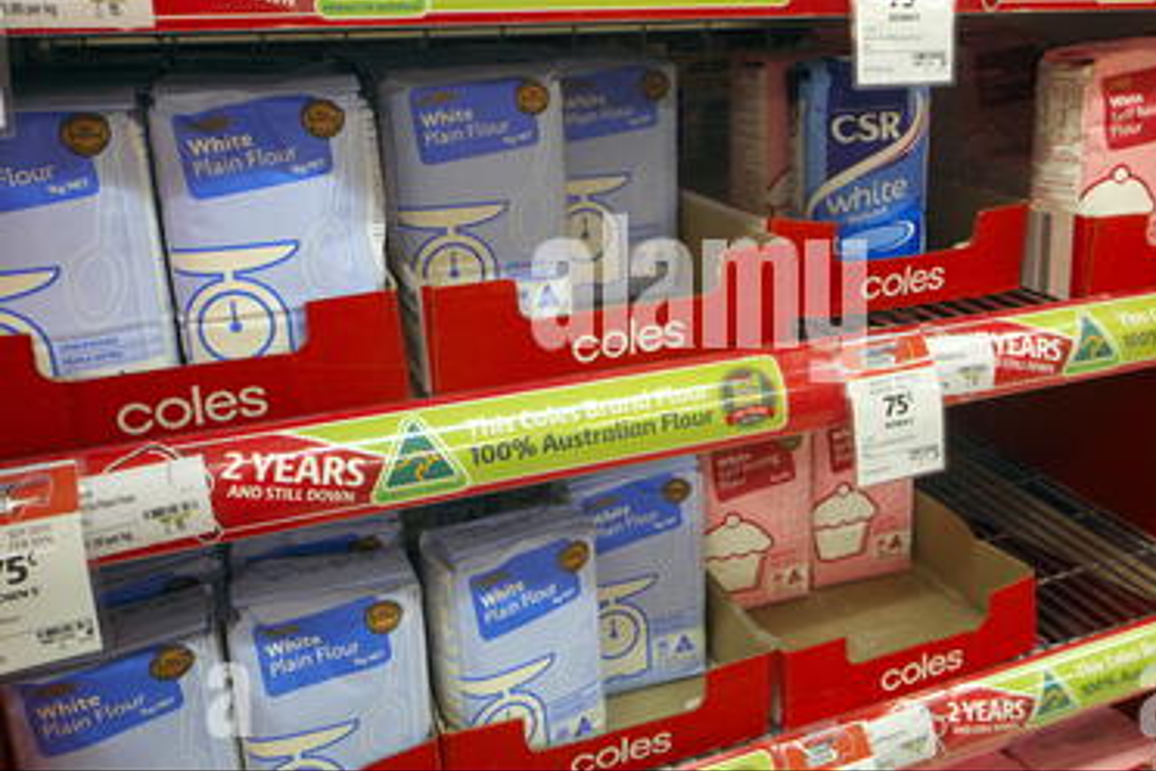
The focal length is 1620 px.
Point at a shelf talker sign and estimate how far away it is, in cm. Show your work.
Location: (492, 439)
Edge pixels: (219, 489), (784, 390)
Size in pixels = sqrt((784 - 219)^2 + (489 - 390)^2) = 574 px
True size: about 30.9 cm
Distance from the camera = focal length * true size / size in pixels = 1620 * 30.9 / 574 = 87.2 cm
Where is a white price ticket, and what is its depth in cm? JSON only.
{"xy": [902, 7], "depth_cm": 88.1}
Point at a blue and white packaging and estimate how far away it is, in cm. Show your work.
Location: (265, 206)
Edge pixels: (253, 355), (275, 79)
Size in pixels = sqrt((275 - 253)^2 + (355 - 79)^2) = 277 px
True size: about 14.6 cm
Distance from the camera = focal length * true size / size in pixels = 1620 * 14.6 / 277 = 85.4 cm
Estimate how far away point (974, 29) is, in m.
1.197
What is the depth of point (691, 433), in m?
0.912
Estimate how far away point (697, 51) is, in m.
1.177
